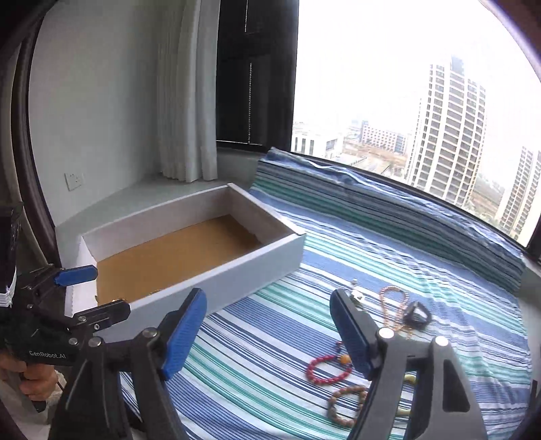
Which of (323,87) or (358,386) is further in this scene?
(323,87)

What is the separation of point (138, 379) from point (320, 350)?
333mm

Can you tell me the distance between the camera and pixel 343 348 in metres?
0.311

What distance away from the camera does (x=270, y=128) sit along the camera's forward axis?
33.19 inches

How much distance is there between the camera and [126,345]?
0.064 meters

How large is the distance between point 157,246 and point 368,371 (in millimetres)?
561

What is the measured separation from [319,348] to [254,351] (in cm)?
11.3

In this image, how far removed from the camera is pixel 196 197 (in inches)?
22.03

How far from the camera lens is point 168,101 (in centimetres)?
72.0

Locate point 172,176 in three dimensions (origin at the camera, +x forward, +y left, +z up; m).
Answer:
(0.926, 0.472, 0.284)

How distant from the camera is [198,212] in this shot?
589 millimetres

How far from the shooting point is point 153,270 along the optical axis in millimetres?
438

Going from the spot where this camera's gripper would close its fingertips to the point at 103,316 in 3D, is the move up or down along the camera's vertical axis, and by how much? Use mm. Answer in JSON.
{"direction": "down", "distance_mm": 28}

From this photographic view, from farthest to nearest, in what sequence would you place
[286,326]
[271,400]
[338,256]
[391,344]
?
[338,256], [286,326], [271,400], [391,344]

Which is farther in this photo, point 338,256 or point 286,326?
point 338,256

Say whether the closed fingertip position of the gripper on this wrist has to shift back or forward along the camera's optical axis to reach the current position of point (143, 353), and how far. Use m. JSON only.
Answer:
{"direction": "back", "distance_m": 0.069}

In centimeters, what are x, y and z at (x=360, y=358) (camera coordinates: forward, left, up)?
(7.1, -4.0, -5.4)

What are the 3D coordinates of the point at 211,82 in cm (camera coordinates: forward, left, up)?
(67.5, 23.3, 62.8)

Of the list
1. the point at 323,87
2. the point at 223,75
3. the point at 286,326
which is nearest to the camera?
the point at 286,326

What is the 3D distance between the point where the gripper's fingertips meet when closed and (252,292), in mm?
293

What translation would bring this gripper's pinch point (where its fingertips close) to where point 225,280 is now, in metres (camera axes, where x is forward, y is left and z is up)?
(0.210, 0.073, -0.042)

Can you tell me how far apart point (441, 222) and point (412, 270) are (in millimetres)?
213

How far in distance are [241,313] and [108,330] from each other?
0.246 metres

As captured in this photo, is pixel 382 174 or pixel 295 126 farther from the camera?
pixel 295 126

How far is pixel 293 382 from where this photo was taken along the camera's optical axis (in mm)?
263

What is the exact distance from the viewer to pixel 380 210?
1.972ft

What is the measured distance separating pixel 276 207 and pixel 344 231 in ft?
0.796
